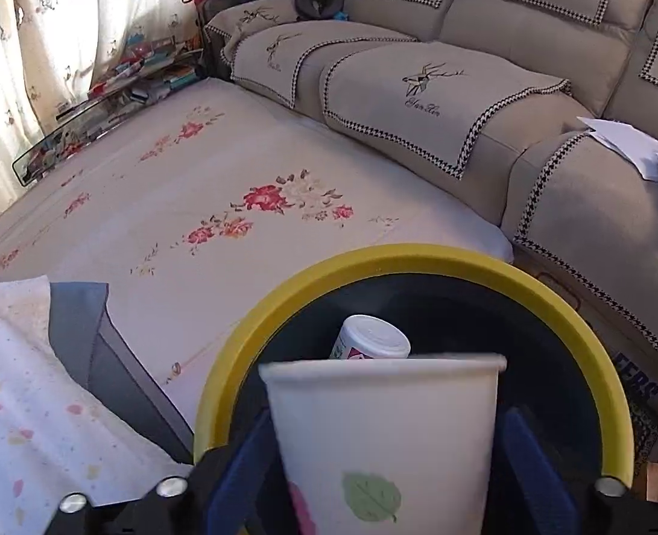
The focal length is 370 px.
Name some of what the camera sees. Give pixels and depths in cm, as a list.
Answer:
- yellow-rimmed dark bin [610,380]: 15.5 cm
- white-capped bottle [374,338]: 22.8 cm

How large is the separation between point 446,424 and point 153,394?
1.274 feet

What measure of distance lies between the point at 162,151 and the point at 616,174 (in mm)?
1527

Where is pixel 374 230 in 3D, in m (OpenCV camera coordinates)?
(0.111, -0.092, 0.910)

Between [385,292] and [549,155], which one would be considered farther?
[549,155]

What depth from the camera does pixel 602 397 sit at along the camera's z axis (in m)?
0.156

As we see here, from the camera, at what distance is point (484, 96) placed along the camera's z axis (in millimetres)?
778

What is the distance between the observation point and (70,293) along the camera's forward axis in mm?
256

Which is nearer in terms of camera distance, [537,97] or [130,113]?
[537,97]

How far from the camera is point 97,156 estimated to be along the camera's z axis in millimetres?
1530

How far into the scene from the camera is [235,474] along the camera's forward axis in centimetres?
7.9

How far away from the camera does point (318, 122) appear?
1.327 m

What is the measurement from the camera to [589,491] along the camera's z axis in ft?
0.179

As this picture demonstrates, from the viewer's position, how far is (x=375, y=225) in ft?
3.031

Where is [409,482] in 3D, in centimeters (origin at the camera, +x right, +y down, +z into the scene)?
(1.9, 5.3, 7.8)

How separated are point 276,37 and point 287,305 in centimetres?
150.1

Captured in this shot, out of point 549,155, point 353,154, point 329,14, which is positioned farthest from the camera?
point 329,14

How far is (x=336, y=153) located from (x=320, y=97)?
21.3 centimetres
